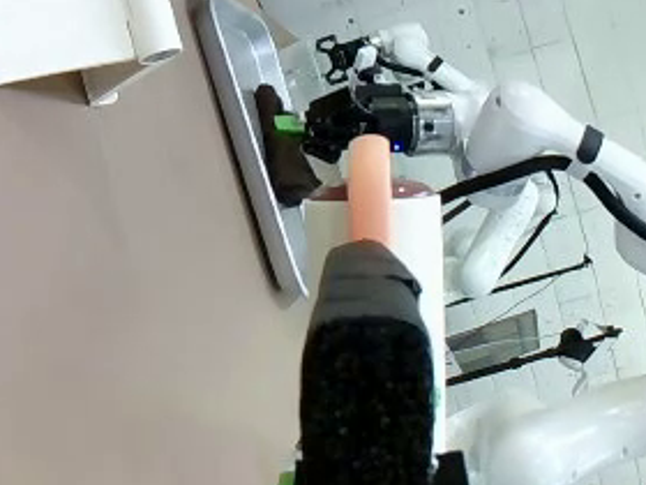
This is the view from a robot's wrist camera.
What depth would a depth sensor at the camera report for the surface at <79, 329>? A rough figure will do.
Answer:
About 48 centimeters.
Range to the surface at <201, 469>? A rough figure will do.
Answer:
It's about 58 centimeters away.
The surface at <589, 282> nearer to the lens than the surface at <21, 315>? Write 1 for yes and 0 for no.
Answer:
0
